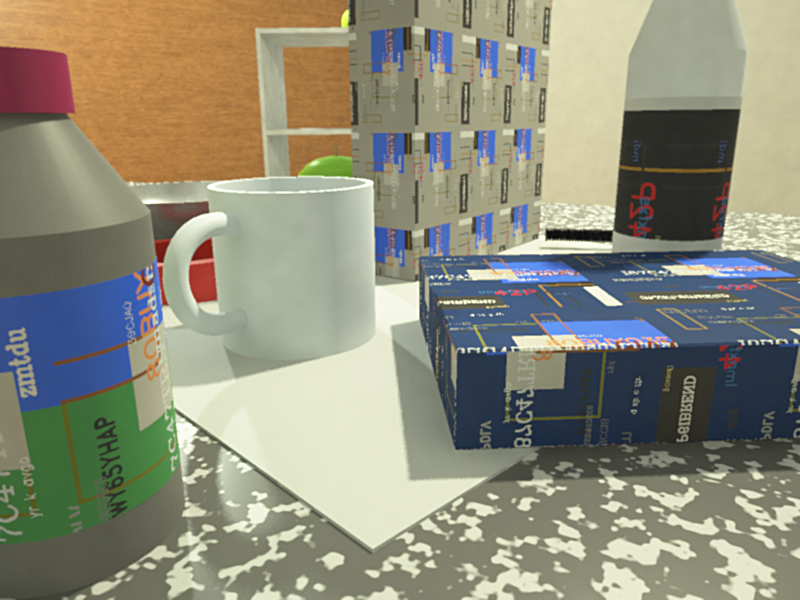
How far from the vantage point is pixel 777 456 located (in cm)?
20.2

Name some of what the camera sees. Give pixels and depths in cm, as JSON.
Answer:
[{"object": "box", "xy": [613, 347], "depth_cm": 19.7}]

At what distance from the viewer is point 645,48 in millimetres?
328

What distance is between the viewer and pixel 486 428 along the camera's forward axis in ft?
0.665

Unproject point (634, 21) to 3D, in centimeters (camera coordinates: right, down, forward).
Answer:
(110.9, -131.7, 293.8)

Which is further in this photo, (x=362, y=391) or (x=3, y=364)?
(x=362, y=391)

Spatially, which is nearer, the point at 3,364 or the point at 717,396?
the point at 3,364

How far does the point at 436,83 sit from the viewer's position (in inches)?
15.72

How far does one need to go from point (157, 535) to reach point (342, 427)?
0.075 m

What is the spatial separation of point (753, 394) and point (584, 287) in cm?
8.0

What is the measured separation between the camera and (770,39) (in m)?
2.568

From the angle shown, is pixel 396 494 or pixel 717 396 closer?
pixel 396 494

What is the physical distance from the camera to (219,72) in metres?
3.684

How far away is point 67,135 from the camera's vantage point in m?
0.140

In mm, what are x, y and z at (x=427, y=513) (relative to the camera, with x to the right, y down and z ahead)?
(8, 59, 172)

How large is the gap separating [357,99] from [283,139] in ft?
5.011

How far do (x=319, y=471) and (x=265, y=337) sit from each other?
4.01 inches

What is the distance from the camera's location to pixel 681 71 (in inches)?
12.48
